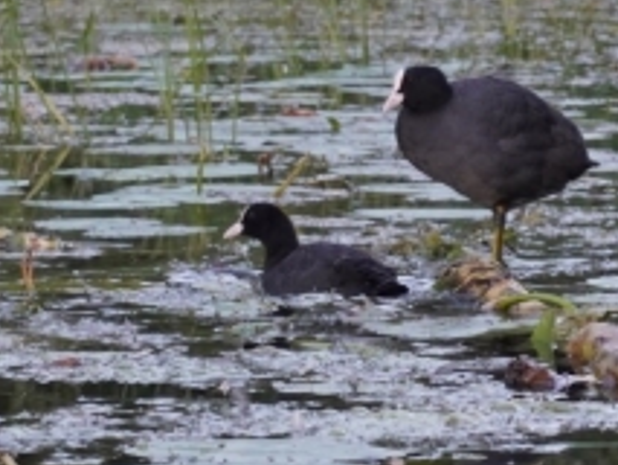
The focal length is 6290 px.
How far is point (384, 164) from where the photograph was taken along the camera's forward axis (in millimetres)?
12632

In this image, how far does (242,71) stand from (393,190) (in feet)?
10.3

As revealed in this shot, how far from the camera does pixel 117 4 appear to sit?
18.4m

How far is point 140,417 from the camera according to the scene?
728cm

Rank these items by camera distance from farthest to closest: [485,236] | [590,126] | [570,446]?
[590,126] → [485,236] → [570,446]

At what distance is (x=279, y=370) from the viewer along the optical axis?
7.99 meters

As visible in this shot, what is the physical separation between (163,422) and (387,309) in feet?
6.39

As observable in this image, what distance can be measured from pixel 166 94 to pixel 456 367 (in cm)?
553

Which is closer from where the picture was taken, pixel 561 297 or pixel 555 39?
pixel 561 297

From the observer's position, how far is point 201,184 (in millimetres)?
11614

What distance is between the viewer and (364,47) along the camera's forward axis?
15.8 m

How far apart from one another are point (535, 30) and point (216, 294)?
7498 mm

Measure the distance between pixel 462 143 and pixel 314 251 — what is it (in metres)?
1.16

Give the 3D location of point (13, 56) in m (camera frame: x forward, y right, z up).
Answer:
(14.56, -0.68, 0.41)

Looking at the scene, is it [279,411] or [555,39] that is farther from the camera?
[555,39]

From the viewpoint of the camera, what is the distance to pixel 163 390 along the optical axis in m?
7.68

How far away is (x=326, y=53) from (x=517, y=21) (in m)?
1.39

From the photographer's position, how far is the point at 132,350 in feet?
27.2

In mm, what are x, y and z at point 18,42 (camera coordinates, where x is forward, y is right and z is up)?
(14850, -684, 448)

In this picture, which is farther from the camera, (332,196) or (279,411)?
(332,196)

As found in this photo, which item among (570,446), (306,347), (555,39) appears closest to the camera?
(570,446)

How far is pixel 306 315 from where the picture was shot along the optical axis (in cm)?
899

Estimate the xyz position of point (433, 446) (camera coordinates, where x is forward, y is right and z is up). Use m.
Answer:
(6.88, 0.14, -0.23)
